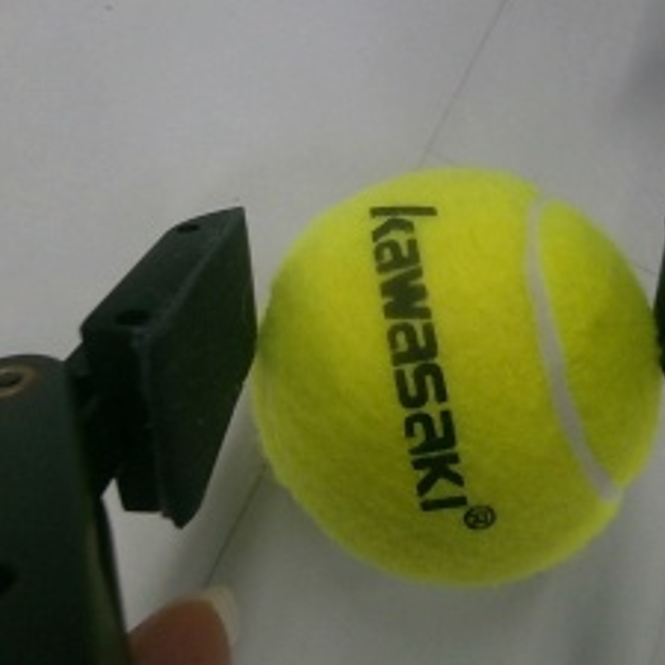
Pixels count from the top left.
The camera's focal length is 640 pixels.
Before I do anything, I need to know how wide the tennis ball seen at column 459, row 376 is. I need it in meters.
Approximately 0.060 meters.
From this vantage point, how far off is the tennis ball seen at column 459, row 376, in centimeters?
Approximately 8.2 centimeters.
